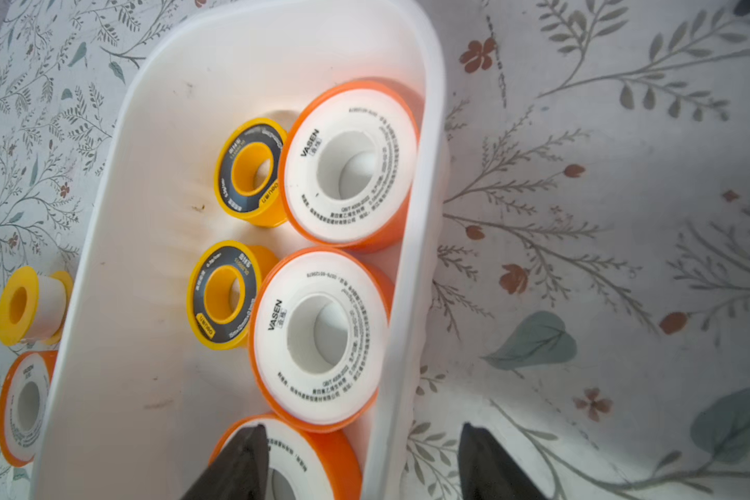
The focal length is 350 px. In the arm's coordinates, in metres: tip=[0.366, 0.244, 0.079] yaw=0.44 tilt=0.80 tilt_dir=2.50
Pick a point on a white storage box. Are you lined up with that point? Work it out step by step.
White storage box: at (146, 399)
Where the gripper would land if lowered straight down: (372, 444)
Gap right in the image ≈ -0.152 m
Gap up in the image ≈ -0.005 m (as if seen from straight overhead; perspective puts the point's pixel above the landing spot)
Image right, in the arm's axes = (cos(yaw), sin(yaw)) = (cos(0.44), sin(0.44)) = (0.905, 0.426)
Image up, in the arm's axes = (-sin(yaw), cos(yaw)) = (-0.426, 0.905)
Move = gap right × image right + gap up × image up = -0.152 × (0.905, 0.426) + (-0.005) × (-0.426, 0.905) = (-0.135, -0.069) m
Goal = tip + move = (0.366, 0.244) + (-0.135, -0.069) = (0.231, 0.175) m
Length of the move = √((-0.135)² + (-0.069)²) = 0.152 m
Lined up (within 0.02 m)? 0.152 ≥ 0.02, so no
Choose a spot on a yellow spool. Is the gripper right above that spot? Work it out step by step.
Yellow spool: at (249, 198)
Where the gripper would land if lowered straight down: (372, 444)
Gap right in the image ≈ -0.090 m
Gap up in the image ≈ 0.096 m
Image right, in the arm's axes = (cos(yaw), sin(yaw)) = (cos(0.44), sin(0.44)) = (0.905, 0.426)
Image up, in the arm's axes = (-sin(yaw), cos(yaw)) = (-0.426, 0.905)
Move = gap right × image right + gap up × image up = -0.090 × (0.905, 0.426) + 0.096 × (-0.426, 0.905) = (-0.122, 0.049) m
Goal = tip + move = (0.366, 0.244) + (-0.122, 0.049) = (0.244, 0.293) m
Length of the move = √((-0.122)² + 0.049²) = 0.131 m
Lined up (within 0.02 m)? 0.131 ≥ 0.02, so no
